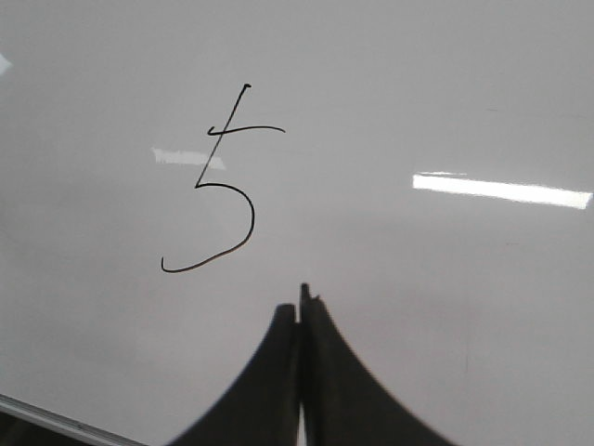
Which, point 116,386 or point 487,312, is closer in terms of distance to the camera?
point 487,312

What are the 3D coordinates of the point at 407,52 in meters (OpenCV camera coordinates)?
(0.092, -0.129, 0.373)

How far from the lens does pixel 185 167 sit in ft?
1.444

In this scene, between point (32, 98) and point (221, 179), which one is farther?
point (32, 98)

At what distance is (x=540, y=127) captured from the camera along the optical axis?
341 mm

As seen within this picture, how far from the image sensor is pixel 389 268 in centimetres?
37.3

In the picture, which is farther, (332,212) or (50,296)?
(50,296)

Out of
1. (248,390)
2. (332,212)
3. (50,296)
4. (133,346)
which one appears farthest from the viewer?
(50,296)

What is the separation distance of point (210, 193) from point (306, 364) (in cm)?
35.6

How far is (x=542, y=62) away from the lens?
0.341m

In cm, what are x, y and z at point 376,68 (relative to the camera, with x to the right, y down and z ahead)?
(6.8, -11.9, 38.1)

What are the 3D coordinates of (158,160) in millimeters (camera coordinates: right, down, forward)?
(-134, -51, 450)

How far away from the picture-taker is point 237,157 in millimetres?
422

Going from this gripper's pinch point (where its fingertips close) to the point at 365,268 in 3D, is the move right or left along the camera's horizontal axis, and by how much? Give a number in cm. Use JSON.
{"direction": "right", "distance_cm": 5.6}

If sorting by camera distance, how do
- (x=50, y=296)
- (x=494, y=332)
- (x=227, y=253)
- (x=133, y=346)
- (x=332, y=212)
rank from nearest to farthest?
(x=494, y=332), (x=332, y=212), (x=227, y=253), (x=133, y=346), (x=50, y=296)

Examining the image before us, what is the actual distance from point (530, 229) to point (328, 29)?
0.755 feet

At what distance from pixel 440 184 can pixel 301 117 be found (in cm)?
13.2

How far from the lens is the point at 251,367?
8.3 centimetres

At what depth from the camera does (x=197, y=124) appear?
437 mm

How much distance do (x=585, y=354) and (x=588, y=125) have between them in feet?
0.533

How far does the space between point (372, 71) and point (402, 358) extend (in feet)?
0.771

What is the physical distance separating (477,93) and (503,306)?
0.163 metres

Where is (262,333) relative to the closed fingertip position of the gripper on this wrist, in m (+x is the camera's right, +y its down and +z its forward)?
(-0.031, 0.076, 0.291)

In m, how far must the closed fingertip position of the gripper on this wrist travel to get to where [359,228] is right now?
0.272

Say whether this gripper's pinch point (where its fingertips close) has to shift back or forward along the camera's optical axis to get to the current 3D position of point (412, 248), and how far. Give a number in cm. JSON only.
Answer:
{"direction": "forward", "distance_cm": 25.1}

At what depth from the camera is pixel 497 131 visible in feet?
1.149

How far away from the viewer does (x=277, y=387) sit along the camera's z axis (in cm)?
7.6
